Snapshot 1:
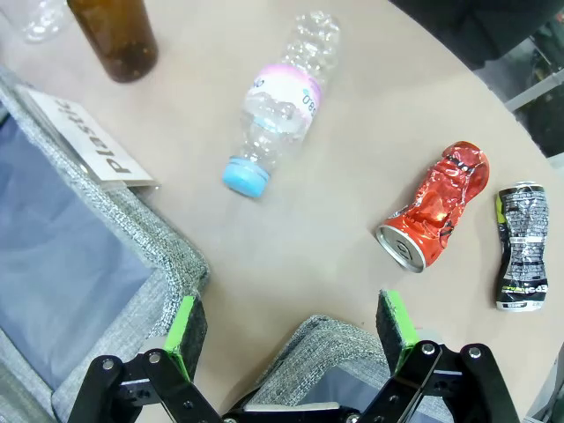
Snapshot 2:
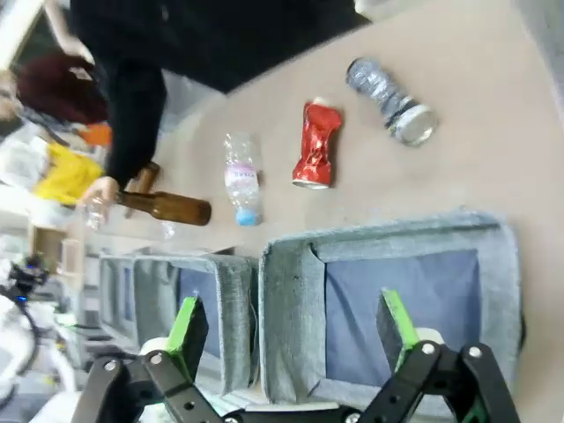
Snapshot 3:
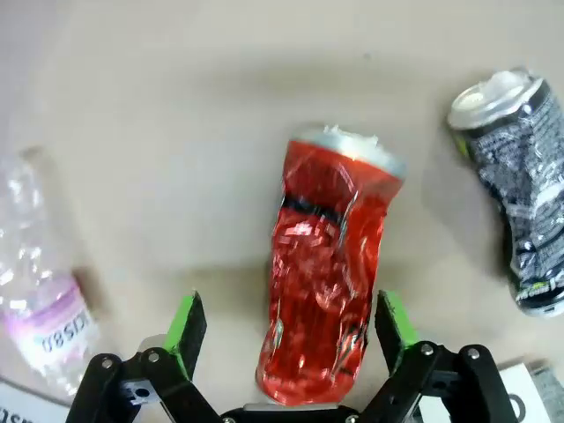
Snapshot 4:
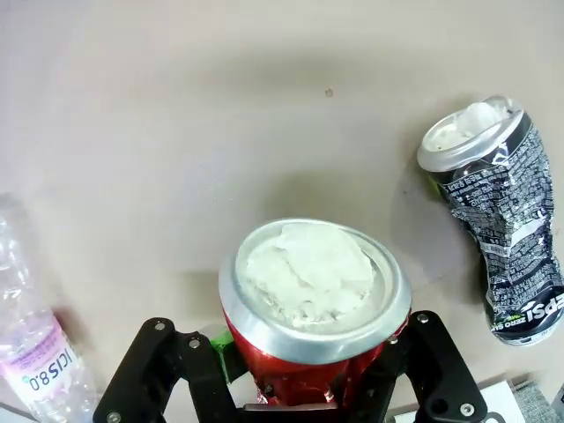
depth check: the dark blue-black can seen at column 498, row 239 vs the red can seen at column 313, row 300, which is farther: dark blue-black can
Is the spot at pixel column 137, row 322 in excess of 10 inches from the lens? no
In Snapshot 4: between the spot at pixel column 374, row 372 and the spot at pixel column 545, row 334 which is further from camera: spot at pixel column 545, row 334
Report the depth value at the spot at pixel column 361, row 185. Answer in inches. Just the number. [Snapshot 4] 5.9
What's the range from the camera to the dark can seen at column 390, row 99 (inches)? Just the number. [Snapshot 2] 13.6
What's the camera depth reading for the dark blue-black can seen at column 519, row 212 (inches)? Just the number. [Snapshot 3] 5.1
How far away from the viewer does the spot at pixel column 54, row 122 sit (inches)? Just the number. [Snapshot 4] 5.1
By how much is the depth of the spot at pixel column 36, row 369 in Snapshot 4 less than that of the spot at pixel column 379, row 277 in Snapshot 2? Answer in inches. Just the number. 9.5
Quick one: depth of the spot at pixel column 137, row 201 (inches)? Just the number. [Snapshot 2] 21.1
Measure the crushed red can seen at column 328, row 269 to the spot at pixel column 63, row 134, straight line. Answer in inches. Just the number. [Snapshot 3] 6.1
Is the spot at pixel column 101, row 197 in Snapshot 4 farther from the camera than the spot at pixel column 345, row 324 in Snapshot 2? no
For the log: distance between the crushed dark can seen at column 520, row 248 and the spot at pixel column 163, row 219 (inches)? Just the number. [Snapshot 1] 13.2
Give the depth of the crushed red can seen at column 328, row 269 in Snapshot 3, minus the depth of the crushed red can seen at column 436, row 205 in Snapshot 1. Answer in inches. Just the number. -4.6
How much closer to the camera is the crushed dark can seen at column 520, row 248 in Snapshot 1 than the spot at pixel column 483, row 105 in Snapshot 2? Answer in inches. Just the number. 1.8
